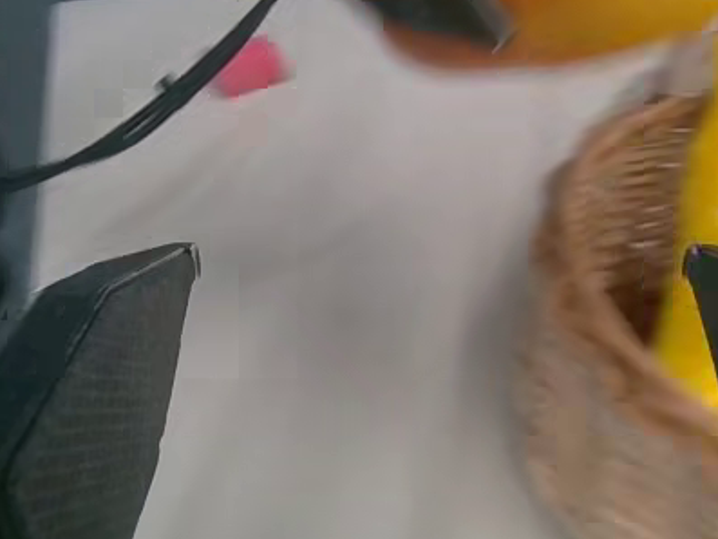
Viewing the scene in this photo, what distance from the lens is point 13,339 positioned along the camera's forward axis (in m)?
0.07

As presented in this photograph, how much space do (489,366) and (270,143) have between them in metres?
0.22

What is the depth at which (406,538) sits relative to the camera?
0.25m

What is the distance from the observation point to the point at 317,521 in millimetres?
256

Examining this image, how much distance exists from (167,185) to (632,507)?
310 millimetres

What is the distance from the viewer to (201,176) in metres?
0.42

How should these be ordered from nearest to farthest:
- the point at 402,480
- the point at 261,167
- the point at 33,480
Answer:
the point at 33,480, the point at 402,480, the point at 261,167

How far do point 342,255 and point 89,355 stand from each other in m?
0.29

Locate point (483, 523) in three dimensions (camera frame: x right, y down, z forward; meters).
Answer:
(0.043, 0.088, 0.250)

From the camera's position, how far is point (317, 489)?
265mm

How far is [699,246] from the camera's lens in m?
0.10

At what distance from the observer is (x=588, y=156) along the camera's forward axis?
0.823 ft

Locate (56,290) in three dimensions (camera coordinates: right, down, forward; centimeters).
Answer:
(-3.2, 0.2, 7.7)

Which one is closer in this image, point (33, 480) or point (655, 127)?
point (33, 480)

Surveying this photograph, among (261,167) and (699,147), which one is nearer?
(699,147)

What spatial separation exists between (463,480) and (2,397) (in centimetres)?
22.1

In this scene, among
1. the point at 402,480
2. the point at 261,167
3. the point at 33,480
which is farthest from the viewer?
the point at 261,167

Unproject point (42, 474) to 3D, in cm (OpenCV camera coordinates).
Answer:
(-2.6, 1.7, 6.1)

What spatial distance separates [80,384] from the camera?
0.220ft

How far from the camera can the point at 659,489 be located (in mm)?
186

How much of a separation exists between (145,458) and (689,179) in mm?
242

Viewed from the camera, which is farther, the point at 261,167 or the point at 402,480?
the point at 261,167

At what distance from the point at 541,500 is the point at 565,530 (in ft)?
0.05
